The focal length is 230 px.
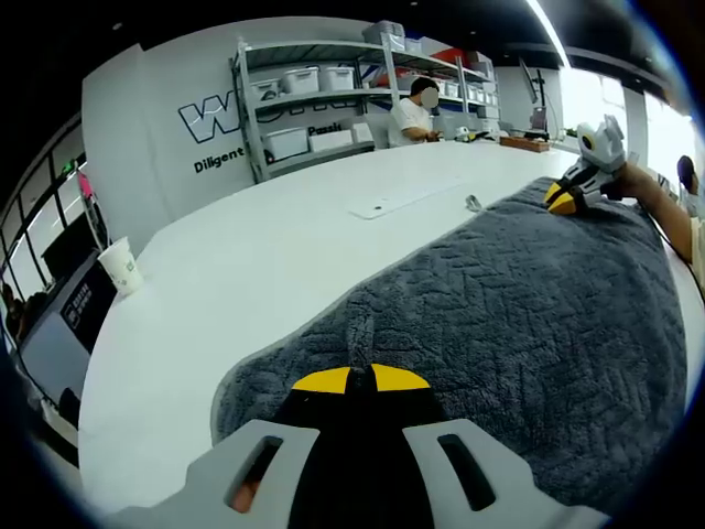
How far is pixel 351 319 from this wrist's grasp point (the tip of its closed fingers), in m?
0.03

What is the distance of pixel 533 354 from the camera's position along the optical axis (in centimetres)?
10.1

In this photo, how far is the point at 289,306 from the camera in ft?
0.62

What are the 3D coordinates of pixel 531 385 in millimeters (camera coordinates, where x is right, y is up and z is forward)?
(94, -65, 86)

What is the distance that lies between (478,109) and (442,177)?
500.9cm

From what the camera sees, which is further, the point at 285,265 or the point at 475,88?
the point at 475,88

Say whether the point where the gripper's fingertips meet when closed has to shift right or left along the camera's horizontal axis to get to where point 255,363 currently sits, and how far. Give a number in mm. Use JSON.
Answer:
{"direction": "left", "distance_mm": 63}

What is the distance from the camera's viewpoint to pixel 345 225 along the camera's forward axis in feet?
1.01

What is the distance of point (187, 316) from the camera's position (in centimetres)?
19.2

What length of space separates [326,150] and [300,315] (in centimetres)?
221.1

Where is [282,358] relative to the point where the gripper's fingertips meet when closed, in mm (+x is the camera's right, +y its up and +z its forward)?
(-44, -8, 7)

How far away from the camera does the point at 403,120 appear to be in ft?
4.94

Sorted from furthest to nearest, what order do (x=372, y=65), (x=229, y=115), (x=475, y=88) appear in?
(x=475, y=88) > (x=372, y=65) > (x=229, y=115)

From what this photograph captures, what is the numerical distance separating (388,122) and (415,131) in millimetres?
233

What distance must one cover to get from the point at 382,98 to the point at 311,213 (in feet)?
9.96

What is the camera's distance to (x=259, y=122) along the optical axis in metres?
1.95

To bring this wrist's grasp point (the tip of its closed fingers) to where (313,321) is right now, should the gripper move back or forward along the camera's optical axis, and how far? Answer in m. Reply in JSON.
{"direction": "forward", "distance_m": 0.033}

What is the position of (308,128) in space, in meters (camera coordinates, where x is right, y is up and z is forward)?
(-0.545, 1.536, 2.294)

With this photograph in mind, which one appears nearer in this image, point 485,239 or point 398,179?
point 485,239

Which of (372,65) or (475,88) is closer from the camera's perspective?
(372,65)

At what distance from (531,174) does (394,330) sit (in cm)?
60.4

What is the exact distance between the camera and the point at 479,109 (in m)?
3.61

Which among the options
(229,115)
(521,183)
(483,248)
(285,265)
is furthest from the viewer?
(229,115)

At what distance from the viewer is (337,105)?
2343 millimetres

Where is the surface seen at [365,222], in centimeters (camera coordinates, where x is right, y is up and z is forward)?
(1.1, 5.6, 30.7)

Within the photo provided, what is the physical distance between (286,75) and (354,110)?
4.147 ft

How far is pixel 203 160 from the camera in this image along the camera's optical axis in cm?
177.9
